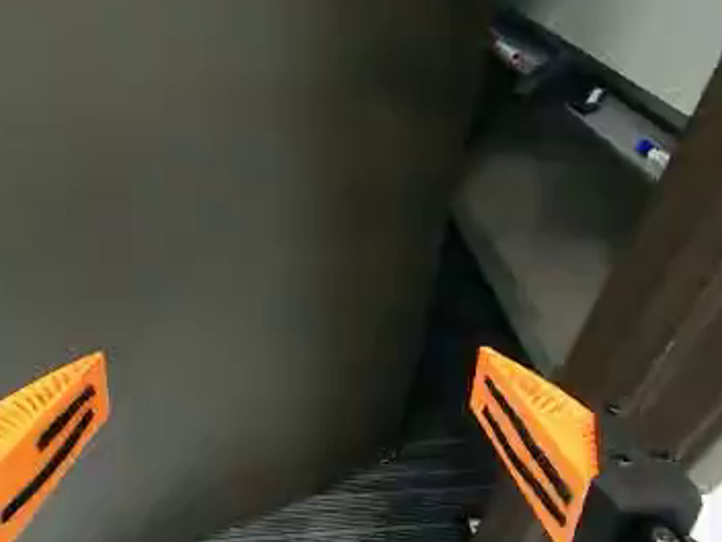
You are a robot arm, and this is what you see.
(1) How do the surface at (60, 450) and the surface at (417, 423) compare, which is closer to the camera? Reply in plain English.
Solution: The surface at (60, 450) is closest.
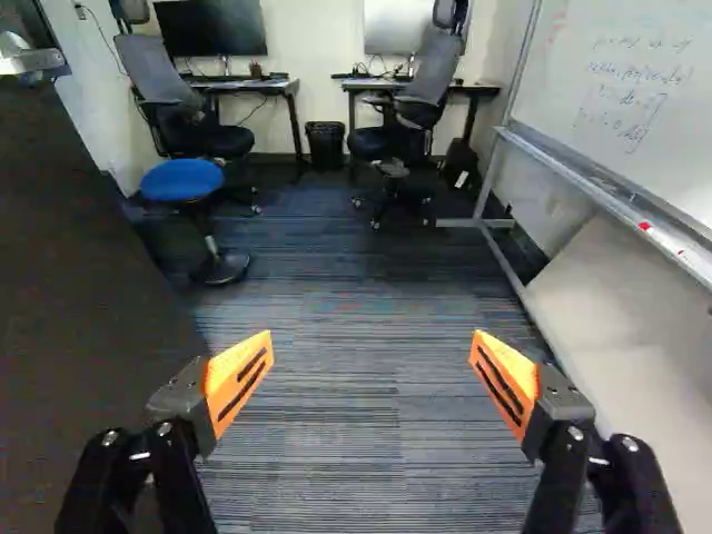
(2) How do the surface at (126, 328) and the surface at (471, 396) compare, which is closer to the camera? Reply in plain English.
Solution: The surface at (126, 328) is closest.
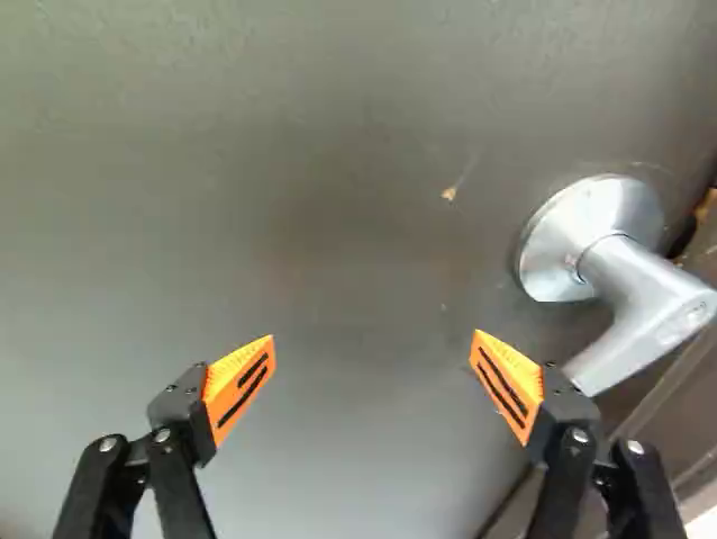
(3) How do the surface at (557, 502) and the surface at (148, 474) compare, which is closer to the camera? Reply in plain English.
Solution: The surface at (557, 502) is closest.
